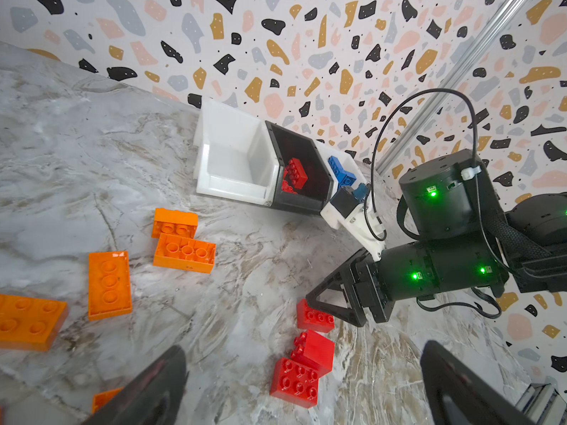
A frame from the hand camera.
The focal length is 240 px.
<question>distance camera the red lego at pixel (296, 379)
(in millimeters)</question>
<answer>I'd say 258 mm.</answer>
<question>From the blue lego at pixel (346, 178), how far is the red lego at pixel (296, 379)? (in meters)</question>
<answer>Roughly 0.410 m in a straight line.</answer>
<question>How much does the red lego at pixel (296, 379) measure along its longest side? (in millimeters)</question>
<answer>Maybe 51 mm.</answer>
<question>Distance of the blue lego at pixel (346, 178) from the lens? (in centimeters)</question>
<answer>Approximately 56.0 cm.</answer>
